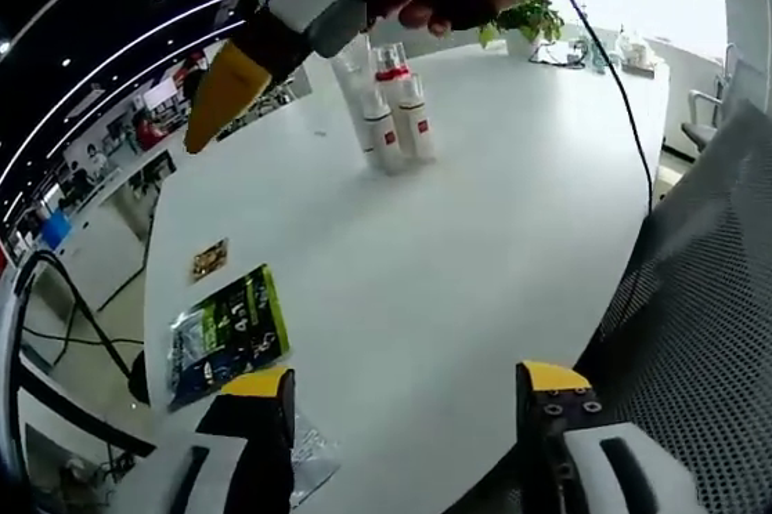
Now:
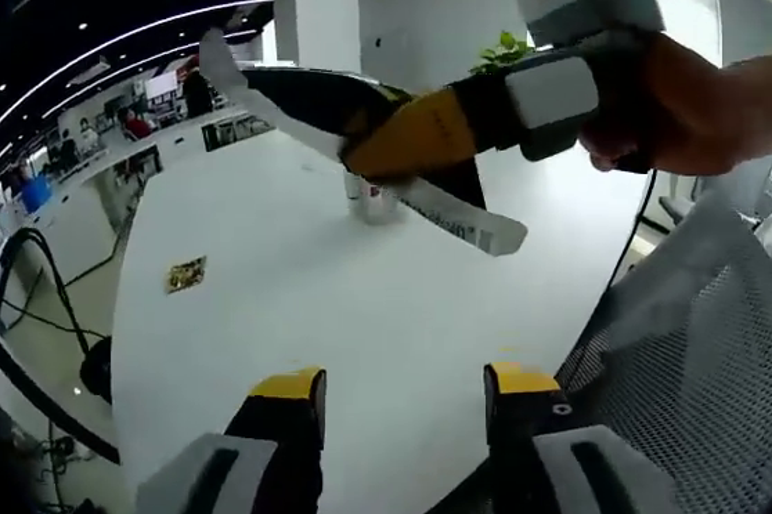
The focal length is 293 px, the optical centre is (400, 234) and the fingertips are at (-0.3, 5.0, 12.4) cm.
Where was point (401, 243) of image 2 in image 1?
[424, 189]
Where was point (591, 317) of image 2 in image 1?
[633, 251]
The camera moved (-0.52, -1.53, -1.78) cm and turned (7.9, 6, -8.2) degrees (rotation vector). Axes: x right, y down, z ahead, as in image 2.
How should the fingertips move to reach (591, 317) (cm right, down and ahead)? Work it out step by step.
In image 1: (633, 251)
Lens distortion: too large to triangulate
Depth ≈ 24.8 cm
Right of the camera ≈ 19.8 cm
Down from the camera ≈ 8.6 cm
From the fingertips = (right, down, depth) − fingertips = (19.8, 8.6, 24.8) − (-0.3, 5.0, 12.4) = (20.1, 3.6, 12.4) cm
Between the fingers? no
